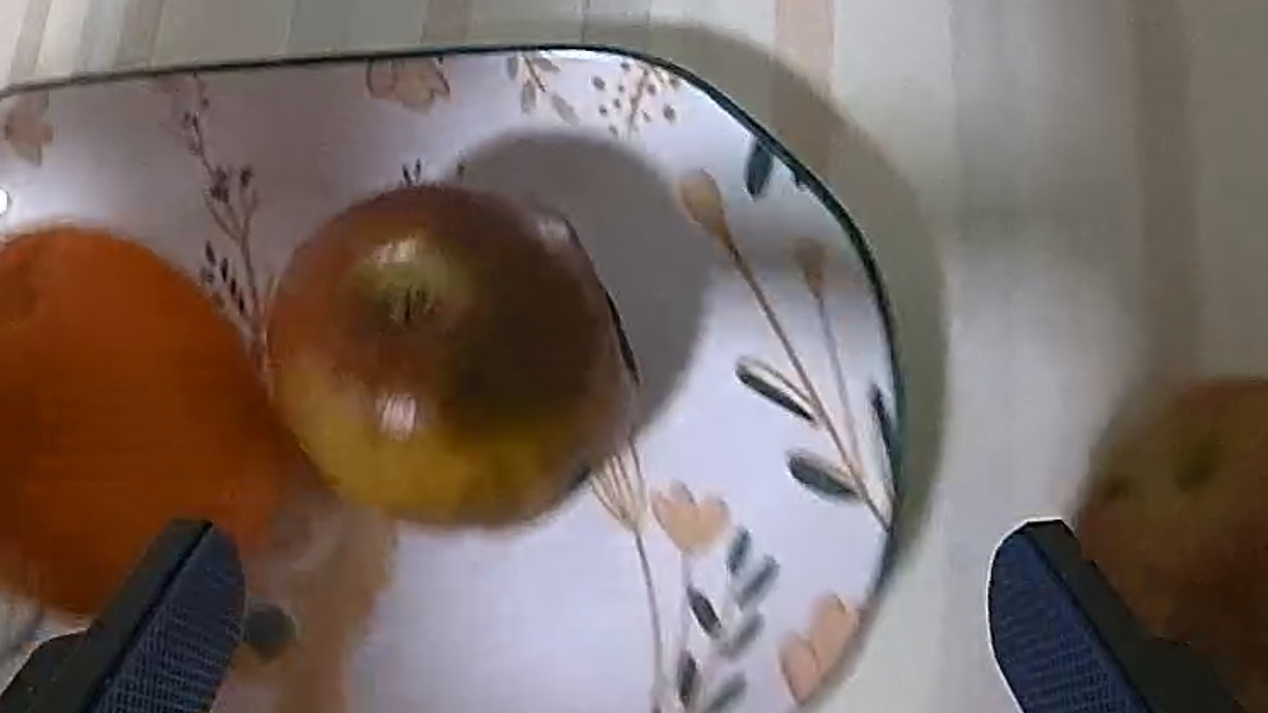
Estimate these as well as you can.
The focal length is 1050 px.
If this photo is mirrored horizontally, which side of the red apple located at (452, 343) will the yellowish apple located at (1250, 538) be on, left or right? left
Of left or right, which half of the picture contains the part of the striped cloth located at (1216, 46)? right
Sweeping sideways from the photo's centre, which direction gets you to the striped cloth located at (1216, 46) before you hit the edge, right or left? right
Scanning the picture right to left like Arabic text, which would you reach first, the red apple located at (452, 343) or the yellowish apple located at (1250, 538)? the yellowish apple
